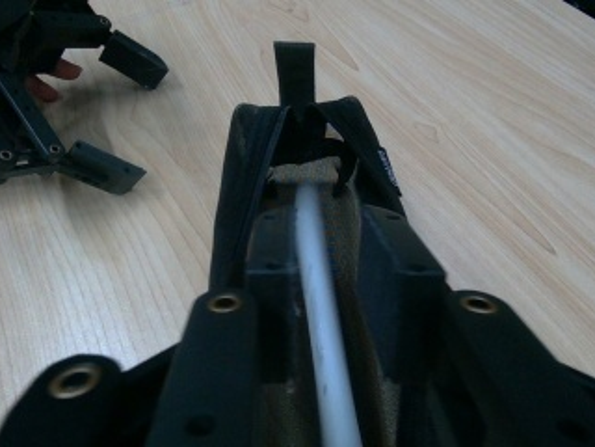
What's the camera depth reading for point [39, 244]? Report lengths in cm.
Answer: 22.0 cm from the camera.
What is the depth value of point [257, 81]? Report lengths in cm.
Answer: Approximately 29.0 cm.
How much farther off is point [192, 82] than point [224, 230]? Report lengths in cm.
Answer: It's 15.2 cm farther away.
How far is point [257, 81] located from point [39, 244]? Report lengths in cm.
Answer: About 17.6 cm apart.
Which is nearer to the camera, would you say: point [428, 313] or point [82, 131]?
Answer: I'd say point [428, 313].
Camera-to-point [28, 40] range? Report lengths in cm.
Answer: Approximately 21.3 cm.
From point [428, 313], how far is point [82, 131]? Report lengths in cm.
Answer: Somewhere around 26.5 cm.
